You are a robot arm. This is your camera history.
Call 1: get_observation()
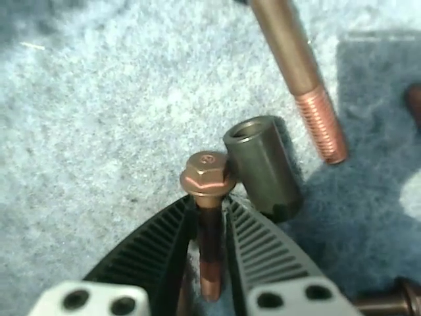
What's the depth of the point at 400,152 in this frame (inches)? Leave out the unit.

4.1

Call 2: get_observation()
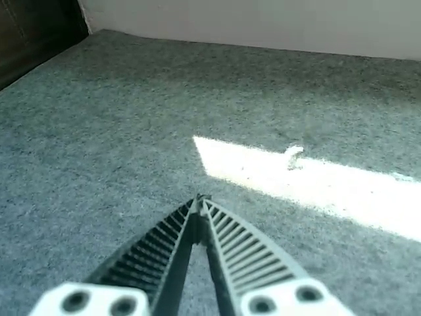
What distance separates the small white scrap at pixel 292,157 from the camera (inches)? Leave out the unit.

10.7

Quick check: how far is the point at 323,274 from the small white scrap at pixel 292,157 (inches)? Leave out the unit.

4.3

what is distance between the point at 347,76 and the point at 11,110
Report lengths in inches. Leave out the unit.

16.4

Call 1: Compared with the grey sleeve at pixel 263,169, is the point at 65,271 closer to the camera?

no

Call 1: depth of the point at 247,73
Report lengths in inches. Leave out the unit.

3.8

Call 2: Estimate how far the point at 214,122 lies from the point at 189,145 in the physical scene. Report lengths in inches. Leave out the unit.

1.7

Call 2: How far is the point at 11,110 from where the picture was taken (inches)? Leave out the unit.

14.7

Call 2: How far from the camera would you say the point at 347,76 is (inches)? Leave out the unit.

14.0

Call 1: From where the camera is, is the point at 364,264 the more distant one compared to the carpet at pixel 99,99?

yes

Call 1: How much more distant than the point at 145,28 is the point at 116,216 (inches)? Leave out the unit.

1.3

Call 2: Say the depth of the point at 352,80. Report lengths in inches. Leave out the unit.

13.8

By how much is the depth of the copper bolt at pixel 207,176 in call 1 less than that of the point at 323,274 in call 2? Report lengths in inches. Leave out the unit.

3.7

